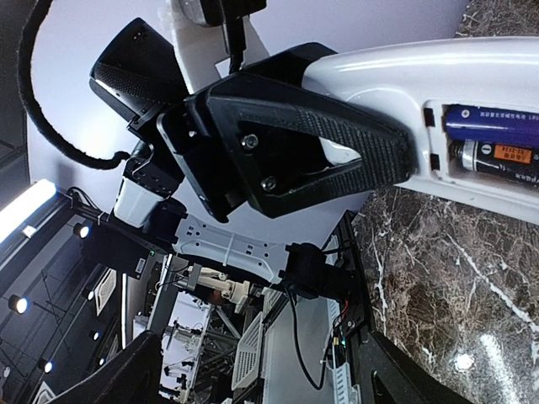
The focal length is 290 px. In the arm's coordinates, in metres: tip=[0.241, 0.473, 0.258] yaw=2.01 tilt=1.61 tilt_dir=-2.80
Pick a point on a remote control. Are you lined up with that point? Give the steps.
Remote control: pixel (396, 80)
Where the gripper would land if lowered straight down: right of the image
Offset right in the image: about 0.096 m (as if seen from straight overhead; perspective puts the point's pixel left of the landing spot)
Offset up in the image: about 0.005 m
Image right, in the arm's axes = (cos(yaw), sin(yaw)) = (cos(2.01), sin(2.01)) = (-0.425, 0.905)
Image up, in the arm's axes = (-sin(yaw), cos(yaw)) = (-0.905, -0.425)
Move = offset right * image right + offset up * image up = 0.096 * (-0.425, 0.905) + 0.005 * (-0.905, -0.425) = (-0.045, 0.085) m
New position = tip + move = (0.241, 0.473) + (-0.045, 0.085) = (0.196, 0.558) m
Length of the move = sqrt((-0.045)^2 + 0.085^2) = 0.096 m
Lined up (within 0.02 m)? 0.096 >= 0.02, so no
